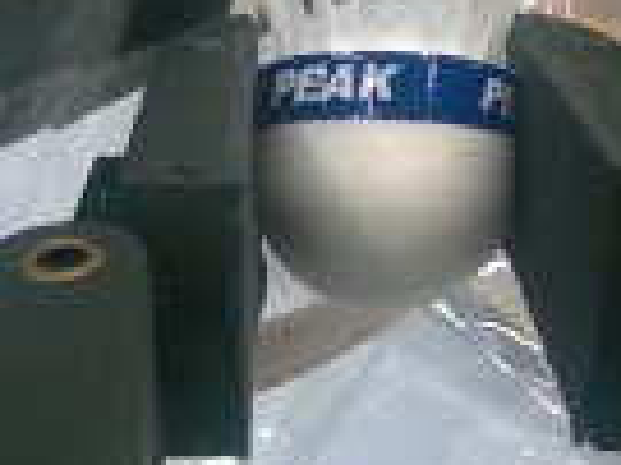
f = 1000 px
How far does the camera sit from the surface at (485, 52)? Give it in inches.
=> 4 in
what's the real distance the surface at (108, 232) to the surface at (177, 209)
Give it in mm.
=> 5 mm
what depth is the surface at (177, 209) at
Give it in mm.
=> 77 mm
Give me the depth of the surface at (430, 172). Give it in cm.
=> 10 cm
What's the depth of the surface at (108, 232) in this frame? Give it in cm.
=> 8 cm
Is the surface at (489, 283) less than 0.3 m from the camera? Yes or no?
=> no
